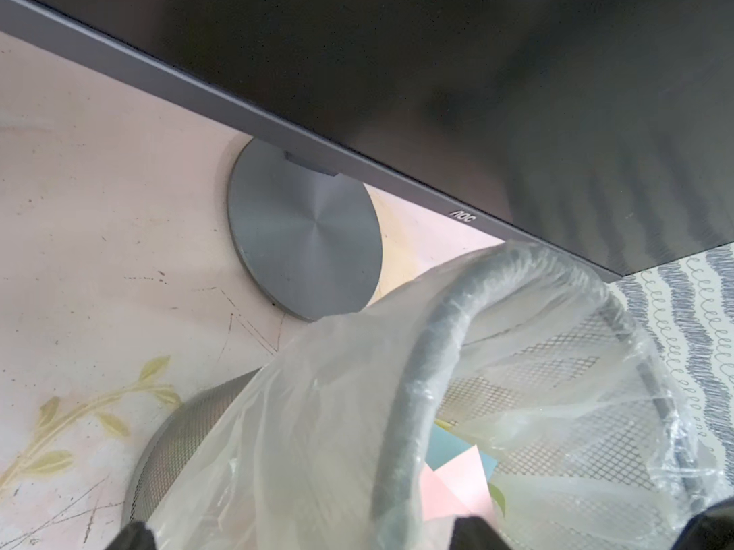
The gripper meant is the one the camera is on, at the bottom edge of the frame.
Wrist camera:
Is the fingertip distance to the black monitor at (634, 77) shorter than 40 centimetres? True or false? True
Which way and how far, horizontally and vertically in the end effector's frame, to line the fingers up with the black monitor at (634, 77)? Right: 15.4 centimetres, then up: 7.5 centimetres
